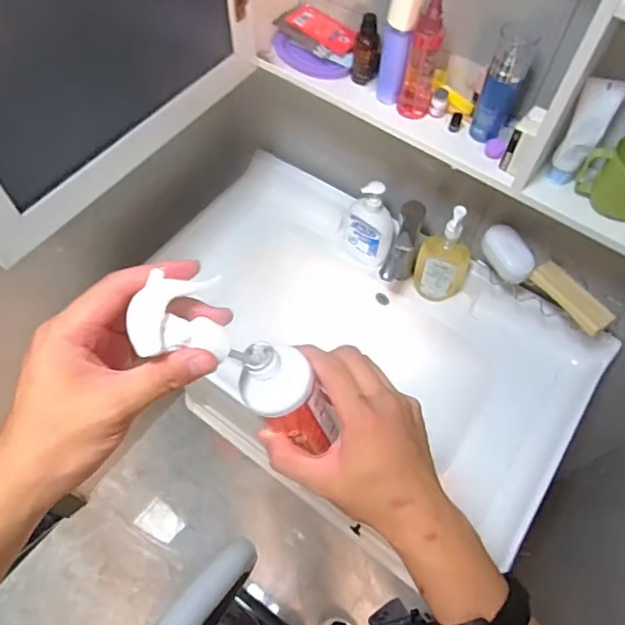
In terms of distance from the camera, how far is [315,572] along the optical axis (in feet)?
5.192

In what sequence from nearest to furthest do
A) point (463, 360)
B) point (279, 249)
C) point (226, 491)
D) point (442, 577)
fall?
point (442, 577)
point (463, 360)
point (279, 249)
point (226, 491)

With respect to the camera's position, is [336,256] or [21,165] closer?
[21,165]

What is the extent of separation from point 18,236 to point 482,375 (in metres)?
0.828

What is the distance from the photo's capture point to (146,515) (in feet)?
5.577

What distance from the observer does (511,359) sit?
3.304ft

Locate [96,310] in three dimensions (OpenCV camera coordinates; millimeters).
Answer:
(-125, -1, 297)

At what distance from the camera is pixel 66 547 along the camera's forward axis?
62.93 inches

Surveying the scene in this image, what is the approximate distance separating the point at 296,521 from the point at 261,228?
3.273 feet

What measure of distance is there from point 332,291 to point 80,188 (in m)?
0.596

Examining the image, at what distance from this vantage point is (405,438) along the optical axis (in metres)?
0.368

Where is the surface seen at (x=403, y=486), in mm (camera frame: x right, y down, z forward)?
(64, 123, 361)

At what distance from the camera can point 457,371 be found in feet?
3.392

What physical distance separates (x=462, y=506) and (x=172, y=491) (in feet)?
3.873

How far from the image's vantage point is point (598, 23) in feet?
1.653

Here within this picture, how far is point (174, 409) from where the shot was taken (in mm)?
1797

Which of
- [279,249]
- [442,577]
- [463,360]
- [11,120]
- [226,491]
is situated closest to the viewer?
[442,577]

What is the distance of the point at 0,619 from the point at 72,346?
1.666m

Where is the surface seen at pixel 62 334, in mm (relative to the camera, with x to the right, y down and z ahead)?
(-141, 12, 289)

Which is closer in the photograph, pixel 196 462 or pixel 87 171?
pixel 87 171

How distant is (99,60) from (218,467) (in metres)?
1.366

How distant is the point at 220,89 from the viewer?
788 mm
